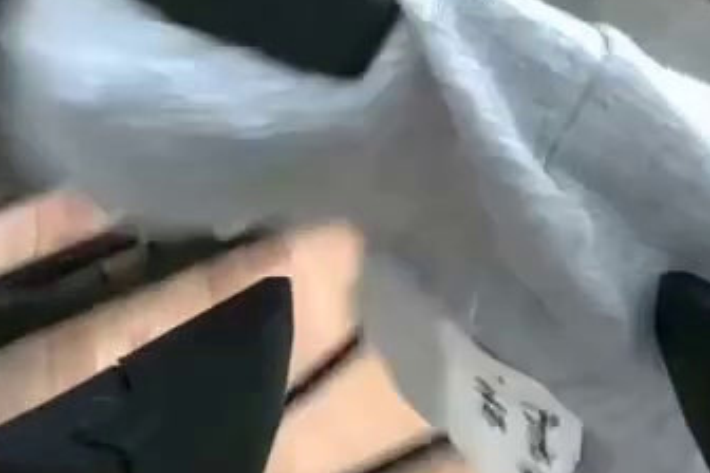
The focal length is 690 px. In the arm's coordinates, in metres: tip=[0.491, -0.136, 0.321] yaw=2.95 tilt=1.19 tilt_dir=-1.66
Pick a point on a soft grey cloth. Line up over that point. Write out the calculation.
Soft grey cloth: at (603, 180)
Where the gripper would land: (495, 312)
Error right in the picture ≈ 0.019 m
Error up in the picture ≈ 0.006 m
Picture right, in the arm's axes = (cos(yaw), sin(yaw)) = (cos(2.95), sin(2.95)) = (-0.982, 0.190)
Picture up, in the arm's axes = (-sin(yaw), cos(yaw)) = (-0.190, -0.982)
Move = error right · picture right + error up · picture up = 0.019 · (-0.982, 0.190) + 0.006 · (-0.190, -0.982) = (-0.020, -0.002) m
New position = tip + move = (0.491, -0.136) + (-0.020, -0.002) = (0.471, -0.138) m
Distance to move = √((-0.020)² + (-0.002)²) = 0.02010 m
Lined up before the move (within 0.02 m)? 0.02010 ≥ 0.02, so no
